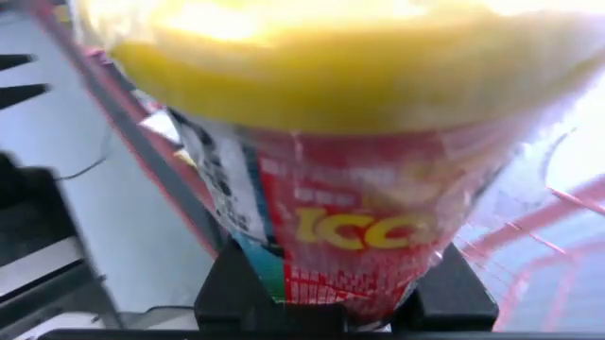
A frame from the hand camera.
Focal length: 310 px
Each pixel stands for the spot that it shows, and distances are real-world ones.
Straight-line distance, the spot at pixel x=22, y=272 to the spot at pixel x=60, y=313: nine centimetres.
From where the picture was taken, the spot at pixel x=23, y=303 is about forty-three centimetres away.
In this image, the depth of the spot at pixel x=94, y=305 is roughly forty-four centimetres.
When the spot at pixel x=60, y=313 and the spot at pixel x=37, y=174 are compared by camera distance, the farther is the spot at pixel x=37, y=174.
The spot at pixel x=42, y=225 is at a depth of fifty centimetres.
